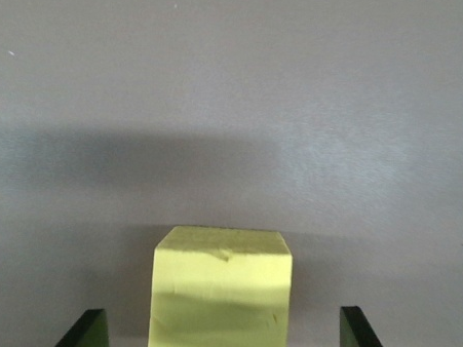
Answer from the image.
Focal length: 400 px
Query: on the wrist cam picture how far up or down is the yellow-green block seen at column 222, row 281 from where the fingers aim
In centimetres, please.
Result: In end-effector coordinates, the vertical delta from the gripper's pointing axis to the yellow-green block seen at column 222, row 281 is 1.5 centimetres up.
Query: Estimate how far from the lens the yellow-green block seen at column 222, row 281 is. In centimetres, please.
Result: The yellow-green block seen at column 222, row 281 appears at a camera distance of 15.8 centimetres.
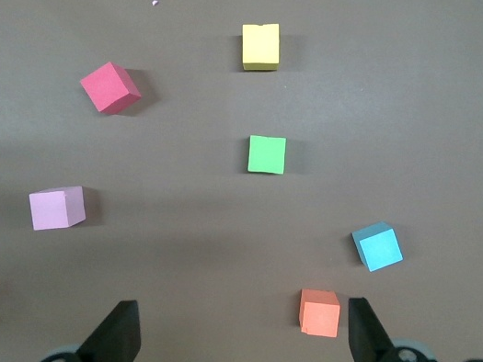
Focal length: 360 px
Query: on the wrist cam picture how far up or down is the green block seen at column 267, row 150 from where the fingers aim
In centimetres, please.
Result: In end-effector coordinates, the vertical delta from the gripper's pointing axis to the green block seen at column 267, row 150 is 4.9 centimetres up.
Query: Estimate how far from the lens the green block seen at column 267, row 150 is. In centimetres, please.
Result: The green block seen at column 267, row 150 appears at a camera distance of 59.2 centimetres.
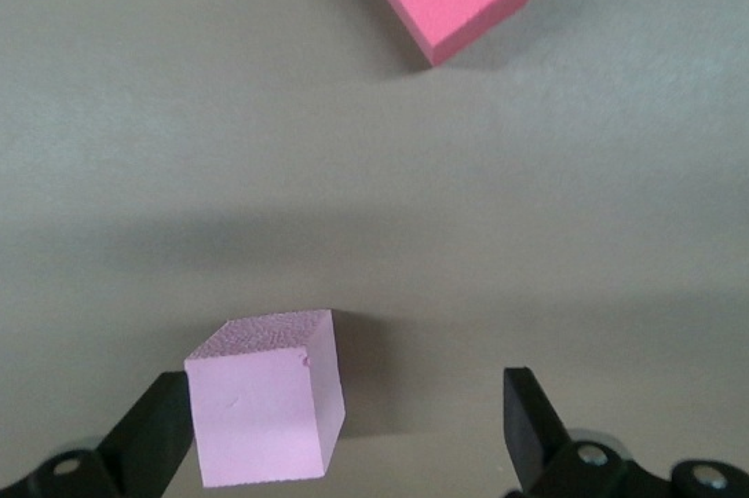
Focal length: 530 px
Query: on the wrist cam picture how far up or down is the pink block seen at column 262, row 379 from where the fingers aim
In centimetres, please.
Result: In end-effector coordinates, the vertical delta from the gripper's pointing axis to the pink block seen at column 262, row 379 is 3.6 centimetres down.
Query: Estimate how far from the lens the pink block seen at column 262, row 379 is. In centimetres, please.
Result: The pink block seen at column 262, row 379 appears at a camera distance of 23.7 centimetres.
